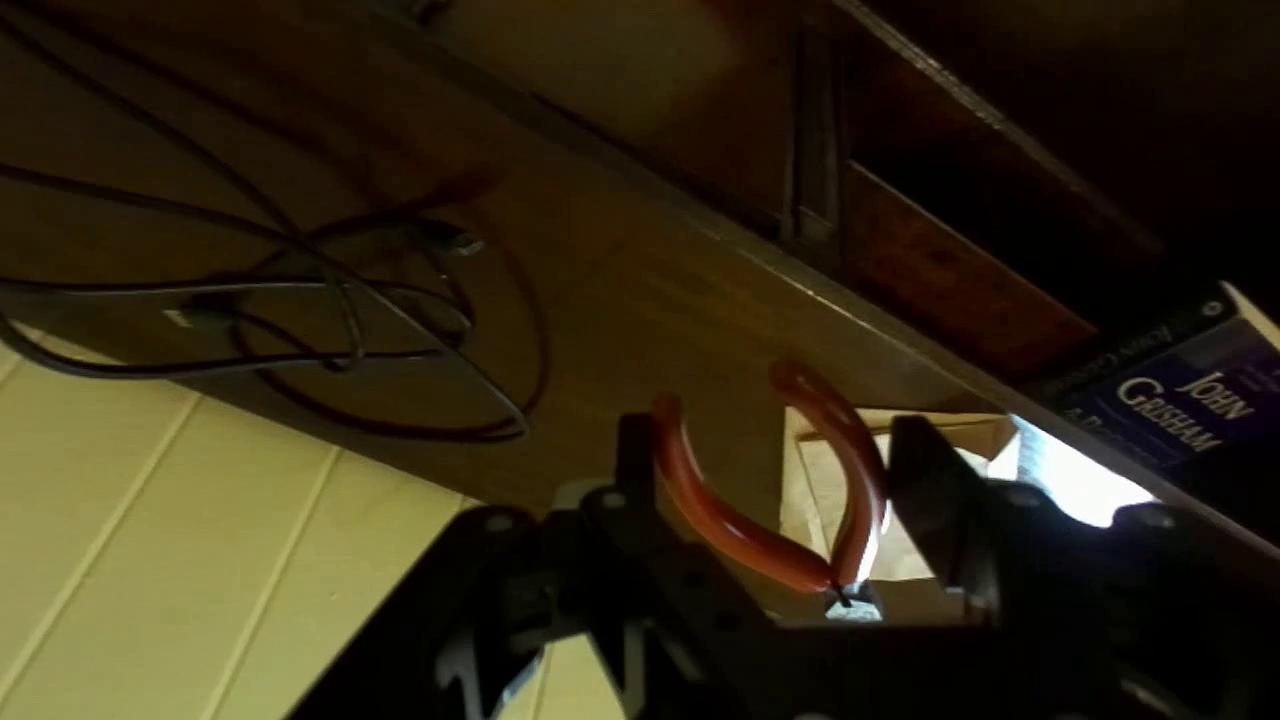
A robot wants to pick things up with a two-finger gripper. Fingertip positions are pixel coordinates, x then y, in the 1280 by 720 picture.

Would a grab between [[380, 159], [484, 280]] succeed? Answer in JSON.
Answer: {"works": true}

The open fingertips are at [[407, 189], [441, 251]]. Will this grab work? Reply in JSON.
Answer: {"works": true}

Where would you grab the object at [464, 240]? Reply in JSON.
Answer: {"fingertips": [[393, 169], [482, 268]]}

